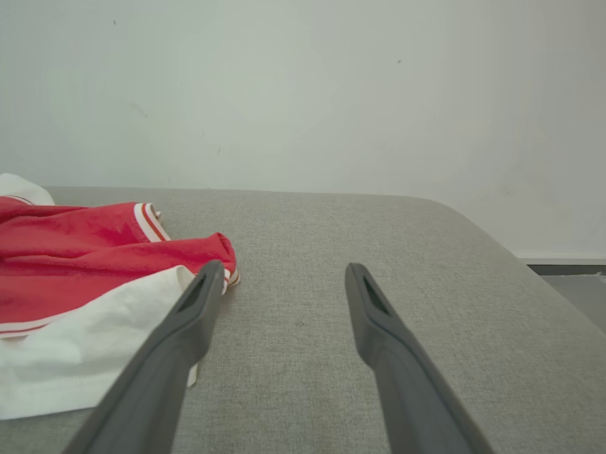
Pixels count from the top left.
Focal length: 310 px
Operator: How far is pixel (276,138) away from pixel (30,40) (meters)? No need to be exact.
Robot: 0.51 m
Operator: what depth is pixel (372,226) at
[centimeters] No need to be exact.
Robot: 39 cm
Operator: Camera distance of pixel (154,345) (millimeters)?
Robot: 71 mm
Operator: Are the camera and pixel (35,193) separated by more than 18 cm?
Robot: Yes
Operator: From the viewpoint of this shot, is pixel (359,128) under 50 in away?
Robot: Yes
